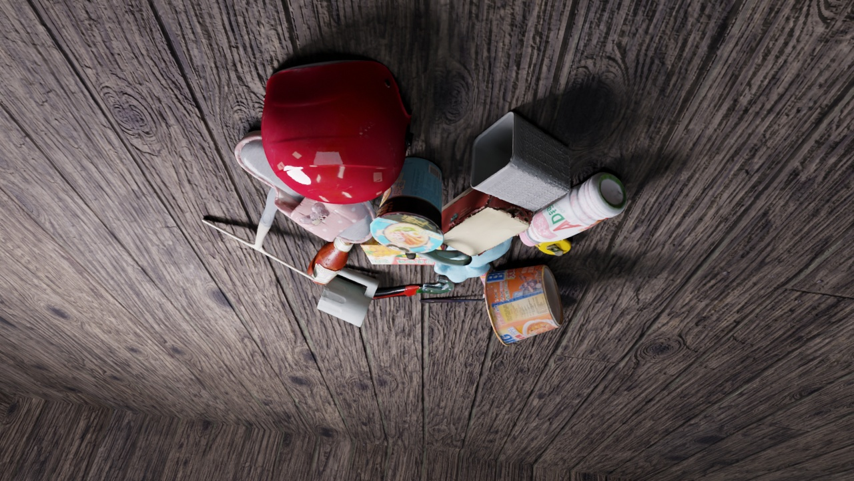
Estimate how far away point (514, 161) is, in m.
0.81
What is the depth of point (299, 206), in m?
0.96
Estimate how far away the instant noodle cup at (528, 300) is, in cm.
117.1
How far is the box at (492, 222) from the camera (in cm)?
95.7
